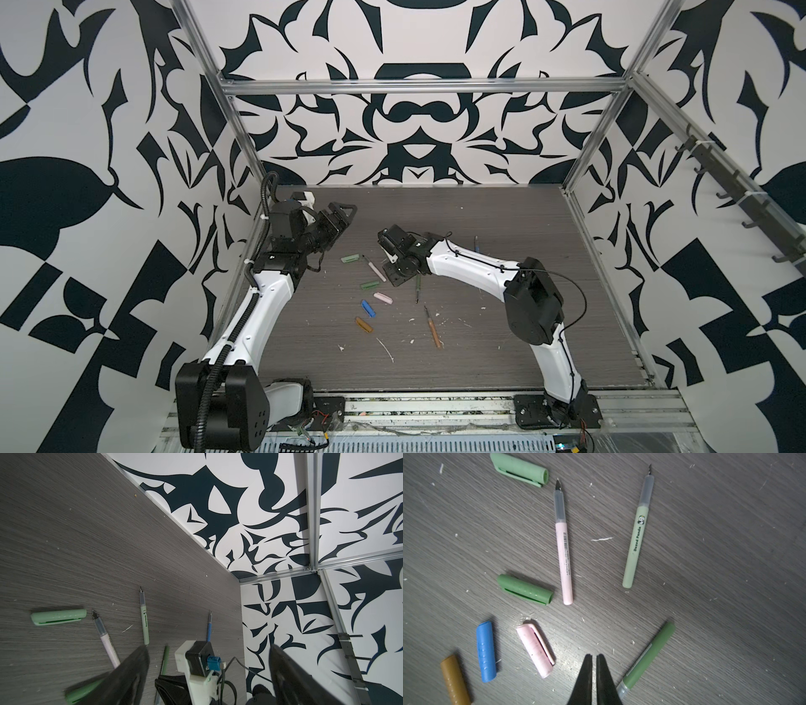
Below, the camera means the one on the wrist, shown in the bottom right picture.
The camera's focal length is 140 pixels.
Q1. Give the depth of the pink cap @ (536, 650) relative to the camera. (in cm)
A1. 14.9cm.

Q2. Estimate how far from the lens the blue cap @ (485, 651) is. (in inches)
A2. Maybe 5.8in.

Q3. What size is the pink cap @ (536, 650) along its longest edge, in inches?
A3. Somewhere around 2.2in.

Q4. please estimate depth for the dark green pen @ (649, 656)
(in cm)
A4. 15.4cm, roughly.

